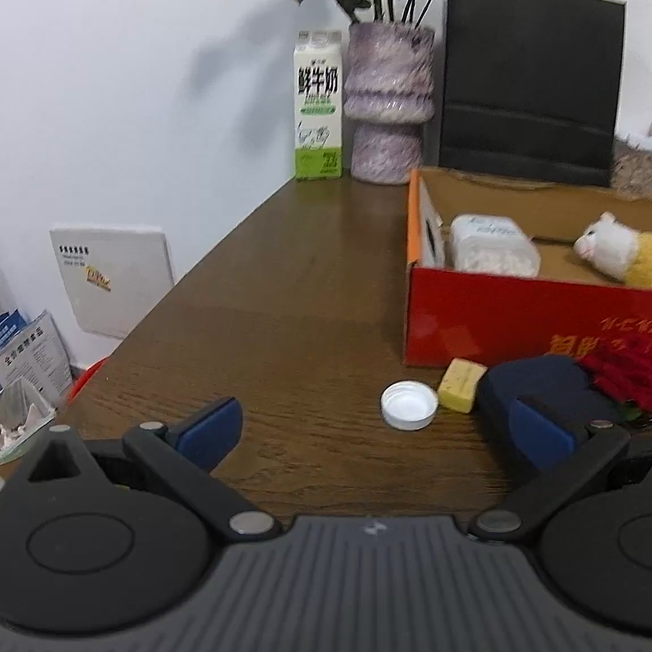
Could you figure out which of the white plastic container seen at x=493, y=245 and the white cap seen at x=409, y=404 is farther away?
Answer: The white plastic container.
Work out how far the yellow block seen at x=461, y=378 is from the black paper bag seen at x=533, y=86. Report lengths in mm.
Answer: Approx. 465mm.
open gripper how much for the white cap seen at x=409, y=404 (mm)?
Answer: Approx. 31mm.
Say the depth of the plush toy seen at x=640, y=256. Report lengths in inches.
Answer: Approx. 13in.
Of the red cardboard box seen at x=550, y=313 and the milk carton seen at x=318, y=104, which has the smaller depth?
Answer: The red cardboard box.
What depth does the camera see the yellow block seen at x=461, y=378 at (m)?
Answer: Approx. 0.24m.
